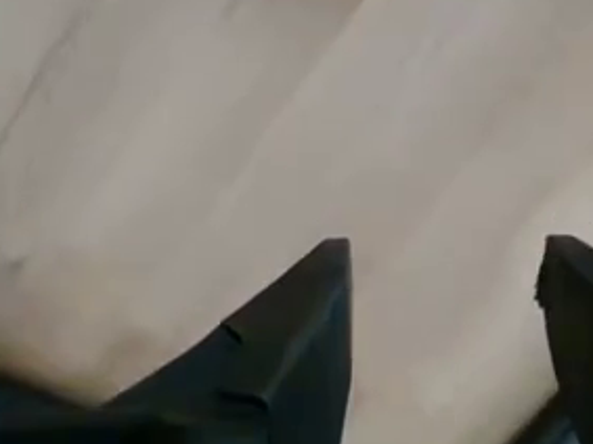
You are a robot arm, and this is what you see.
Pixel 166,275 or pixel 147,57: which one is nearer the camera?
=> pixel 147,57
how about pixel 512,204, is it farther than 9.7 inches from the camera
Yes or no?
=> yes
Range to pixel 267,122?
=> 12.8 inches
